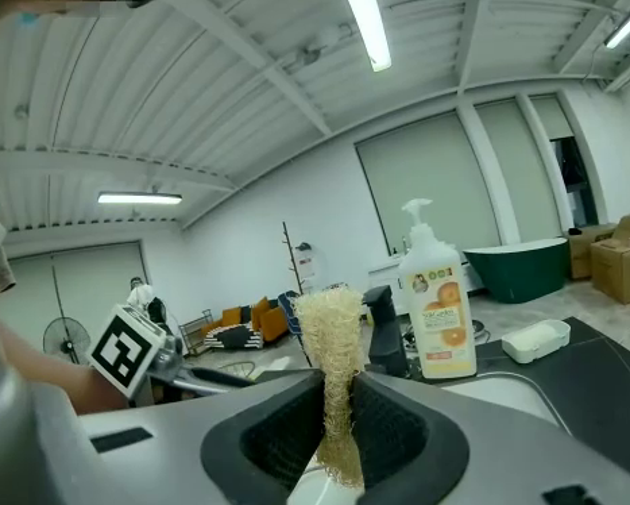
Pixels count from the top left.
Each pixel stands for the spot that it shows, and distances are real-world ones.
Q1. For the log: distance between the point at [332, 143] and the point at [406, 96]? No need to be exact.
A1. approx. 4 ft

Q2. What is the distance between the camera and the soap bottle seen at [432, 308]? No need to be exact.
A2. approx. 1 ft

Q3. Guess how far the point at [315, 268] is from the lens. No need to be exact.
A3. approx. 11 ft

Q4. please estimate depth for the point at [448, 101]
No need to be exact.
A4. approx. 8 ft

